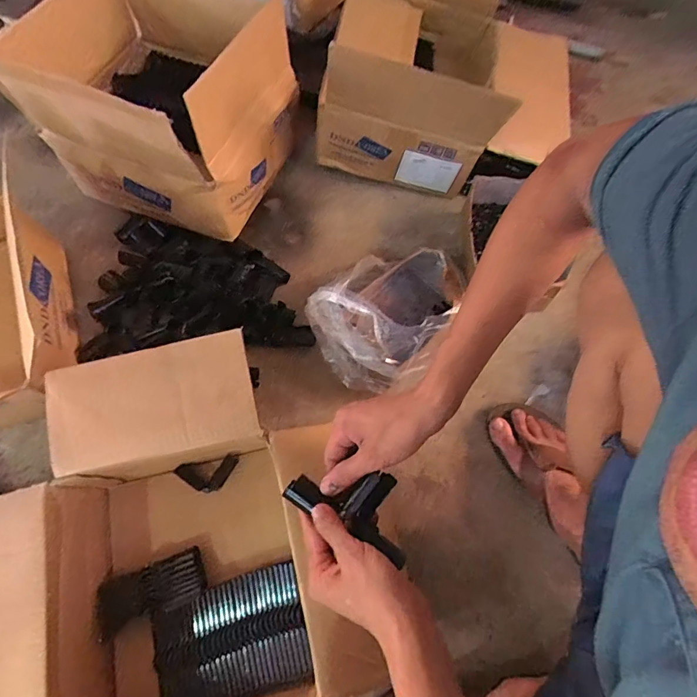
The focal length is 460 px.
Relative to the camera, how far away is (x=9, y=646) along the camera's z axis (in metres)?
0.52

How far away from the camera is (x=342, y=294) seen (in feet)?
2.11

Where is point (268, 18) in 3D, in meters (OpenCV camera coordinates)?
(-0.119, -0.493, 0.687)

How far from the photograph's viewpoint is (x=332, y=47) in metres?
0.61

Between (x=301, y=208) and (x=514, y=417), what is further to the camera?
(x=301, y=208)

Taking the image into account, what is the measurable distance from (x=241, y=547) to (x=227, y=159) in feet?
1.84

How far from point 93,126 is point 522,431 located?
77.7 centimetres

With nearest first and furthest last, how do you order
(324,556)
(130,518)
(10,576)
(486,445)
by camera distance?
(324,556) → (10,576) → (130,518) → (486,445)

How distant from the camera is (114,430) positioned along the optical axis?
22.35 inches

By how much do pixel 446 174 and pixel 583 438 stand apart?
21.98 inches

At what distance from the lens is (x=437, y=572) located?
663mm

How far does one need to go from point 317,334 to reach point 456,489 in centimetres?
31.7

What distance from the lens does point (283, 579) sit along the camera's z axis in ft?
2.03

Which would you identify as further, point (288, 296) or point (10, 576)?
point (288, 296)

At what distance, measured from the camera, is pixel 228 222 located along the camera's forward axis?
0.77m

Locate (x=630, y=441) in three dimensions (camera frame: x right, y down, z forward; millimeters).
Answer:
(219, 72, 357)

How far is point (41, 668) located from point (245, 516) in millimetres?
268

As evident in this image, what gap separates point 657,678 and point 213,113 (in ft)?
2.33

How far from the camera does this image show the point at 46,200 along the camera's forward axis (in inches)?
34.25

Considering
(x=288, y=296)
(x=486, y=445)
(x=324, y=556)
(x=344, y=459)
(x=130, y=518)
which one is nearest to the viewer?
(x=324, y=556)

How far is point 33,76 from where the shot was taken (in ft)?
2.04

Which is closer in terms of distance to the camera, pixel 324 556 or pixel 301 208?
pixel 324 556

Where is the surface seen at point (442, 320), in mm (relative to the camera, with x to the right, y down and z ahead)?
(135, -40, 660)
